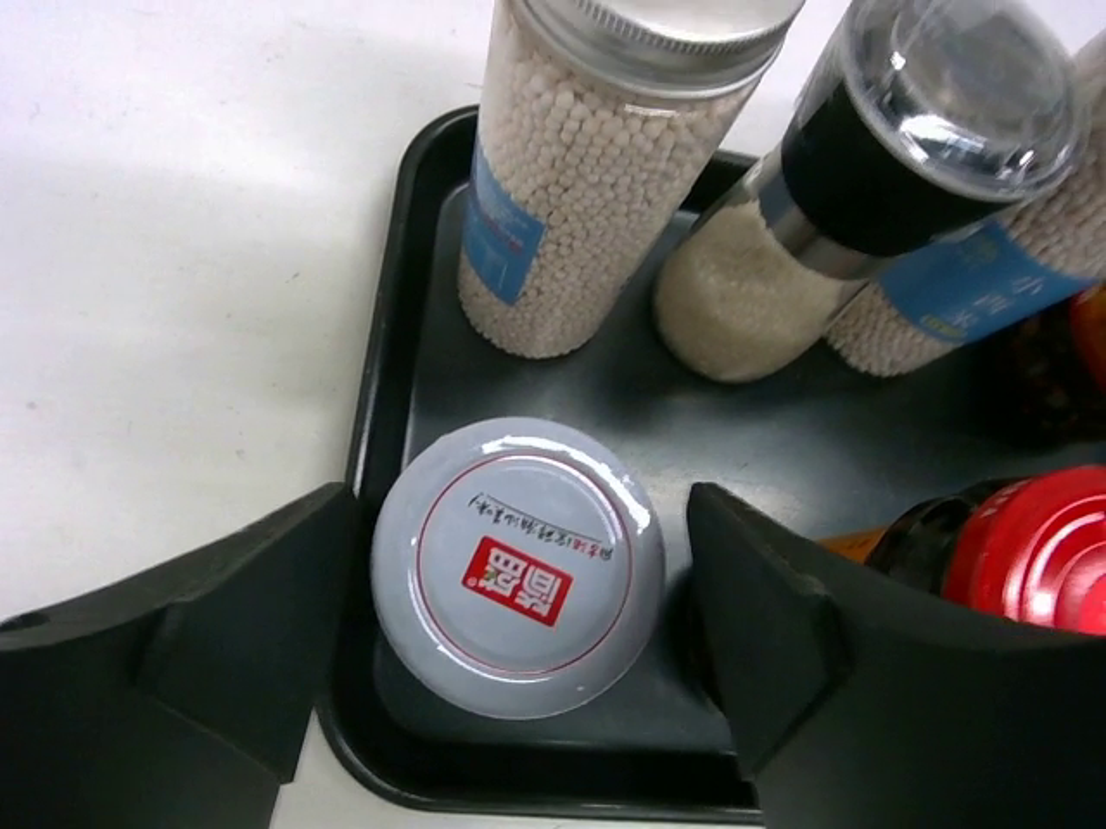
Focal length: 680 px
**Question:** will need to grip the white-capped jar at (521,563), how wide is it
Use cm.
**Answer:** Close to 6.1 cm.

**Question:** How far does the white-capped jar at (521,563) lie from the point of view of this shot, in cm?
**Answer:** The camera is 13.7 cm from the white-capped jar at (521,563).

